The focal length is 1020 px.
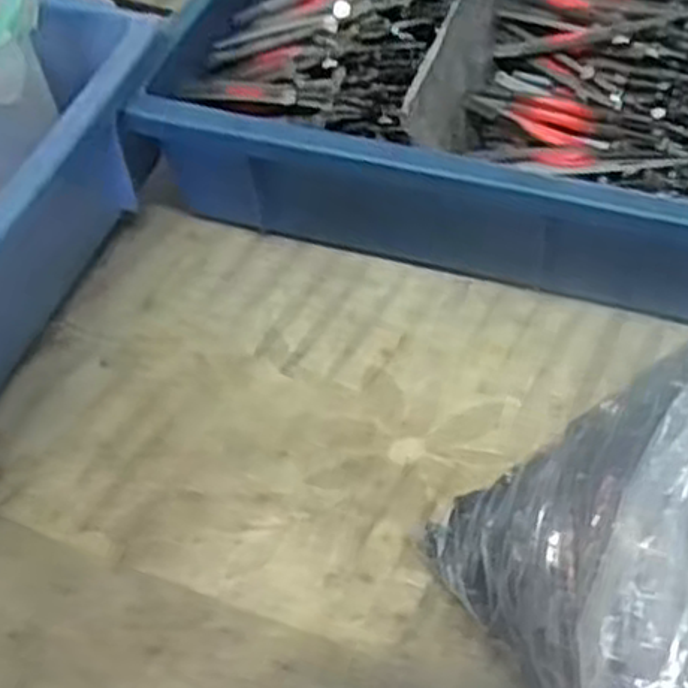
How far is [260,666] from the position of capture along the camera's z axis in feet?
1.290

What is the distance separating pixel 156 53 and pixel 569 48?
0.681 feet

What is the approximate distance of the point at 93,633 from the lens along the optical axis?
410 mm

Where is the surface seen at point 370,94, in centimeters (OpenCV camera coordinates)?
(1.4, -11.7, 51.7)

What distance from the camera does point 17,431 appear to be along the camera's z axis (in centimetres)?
48.0

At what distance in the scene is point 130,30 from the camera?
54.0 centimetres

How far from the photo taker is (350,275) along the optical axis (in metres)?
0.538

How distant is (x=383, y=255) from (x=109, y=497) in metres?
0.191

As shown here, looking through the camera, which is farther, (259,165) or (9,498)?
(259,165)

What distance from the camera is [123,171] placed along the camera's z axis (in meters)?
0.536

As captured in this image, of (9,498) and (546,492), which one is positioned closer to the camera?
(546,492)

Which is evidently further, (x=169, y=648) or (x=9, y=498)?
(x=9, y=498)

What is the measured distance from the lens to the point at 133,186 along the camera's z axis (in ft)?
1.842

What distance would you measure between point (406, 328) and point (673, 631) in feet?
0.922

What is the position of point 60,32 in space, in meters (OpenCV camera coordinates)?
(-0.139, -0.151, 0.561)

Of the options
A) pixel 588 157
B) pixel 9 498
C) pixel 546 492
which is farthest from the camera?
pixel 588 157

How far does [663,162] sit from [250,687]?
12.39 inches

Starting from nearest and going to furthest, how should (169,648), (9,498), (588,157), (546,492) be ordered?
(546,492) → (169,648) → (9,498) → (588,157)

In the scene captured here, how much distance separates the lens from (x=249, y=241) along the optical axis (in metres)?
0.558

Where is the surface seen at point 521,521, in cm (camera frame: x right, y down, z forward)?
(6.2, 6.2, 34.9)

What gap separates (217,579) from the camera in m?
0.422

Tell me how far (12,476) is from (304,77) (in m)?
0.229

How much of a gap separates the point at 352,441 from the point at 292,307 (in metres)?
0.092
